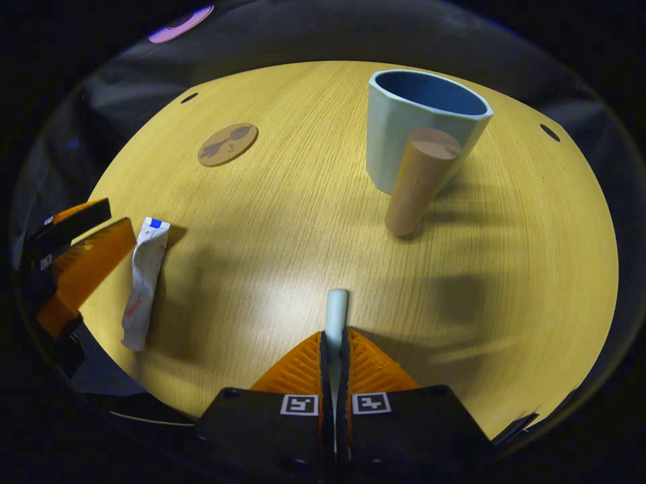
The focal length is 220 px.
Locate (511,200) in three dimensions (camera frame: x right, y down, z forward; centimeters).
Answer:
(19.0, -5.0, 15.2)

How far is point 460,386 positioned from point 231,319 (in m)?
0.198

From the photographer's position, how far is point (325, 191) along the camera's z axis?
7.13 inches

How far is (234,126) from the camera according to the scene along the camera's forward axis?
240 mm

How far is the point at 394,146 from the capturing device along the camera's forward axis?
0.380 ft

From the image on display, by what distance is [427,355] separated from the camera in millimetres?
123

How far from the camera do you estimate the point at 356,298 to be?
146 mm

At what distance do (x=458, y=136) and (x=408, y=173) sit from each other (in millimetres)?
48

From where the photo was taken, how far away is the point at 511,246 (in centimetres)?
13.8

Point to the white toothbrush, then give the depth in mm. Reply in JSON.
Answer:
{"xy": [336, 316], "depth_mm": 136}

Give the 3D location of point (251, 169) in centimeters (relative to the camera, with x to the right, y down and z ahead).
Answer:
(-7.5, -8.5, 20.4)

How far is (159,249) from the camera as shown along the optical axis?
17.3cm

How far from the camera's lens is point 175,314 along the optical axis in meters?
0.160

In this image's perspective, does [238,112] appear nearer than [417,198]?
No

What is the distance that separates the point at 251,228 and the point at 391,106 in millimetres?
149

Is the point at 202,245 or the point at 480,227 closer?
the point at 480,227

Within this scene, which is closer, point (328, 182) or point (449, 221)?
point (449, 221)

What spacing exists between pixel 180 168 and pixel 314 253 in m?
0.234
